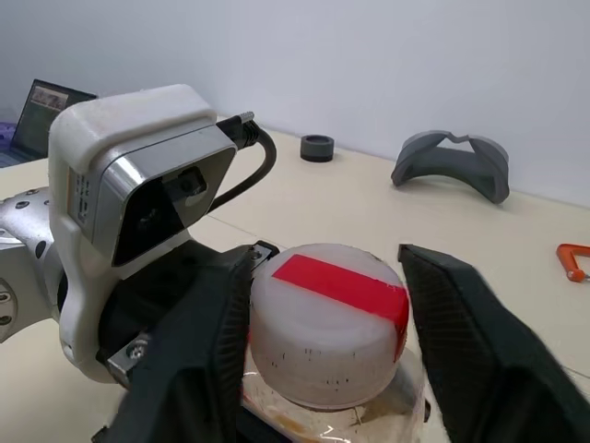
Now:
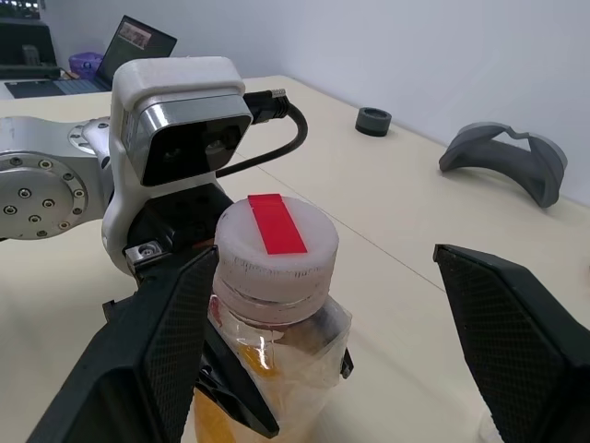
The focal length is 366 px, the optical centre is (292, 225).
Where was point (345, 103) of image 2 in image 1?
[285, 134]
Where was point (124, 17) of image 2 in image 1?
[35, 81]
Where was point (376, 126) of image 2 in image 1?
[321, 152]
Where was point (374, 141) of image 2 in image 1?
[322, 167]
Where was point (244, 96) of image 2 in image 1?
moved
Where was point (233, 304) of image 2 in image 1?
moved
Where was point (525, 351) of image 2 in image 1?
on the gripper
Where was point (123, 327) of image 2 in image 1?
on the gripper
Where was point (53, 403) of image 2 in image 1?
on the gripper
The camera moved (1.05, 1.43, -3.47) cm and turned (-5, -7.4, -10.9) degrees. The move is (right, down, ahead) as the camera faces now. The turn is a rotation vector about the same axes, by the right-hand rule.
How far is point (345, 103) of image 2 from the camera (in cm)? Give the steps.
Match in image 1: (285, 134)
Lens distortion: small
Without the rotation = (285, 134) rotated by (5, 7.4, 10.9) degrees = (354, 103)
Parallax in x = 354 − 345 = 9 px, too small to triangulate
Depth by eye ≈ 83.6 cm
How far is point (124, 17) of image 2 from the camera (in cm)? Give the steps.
Match in image 1: (35, 81)
Lens distortion: small
Without the rotation = (35, 81) rotated by (5, 7.4, 10.9) degrees = (123, 14)
Parallax in y = 14 − 17 = -3 px, too small to triangulate
Depth by eye ≈ 110.2 cm
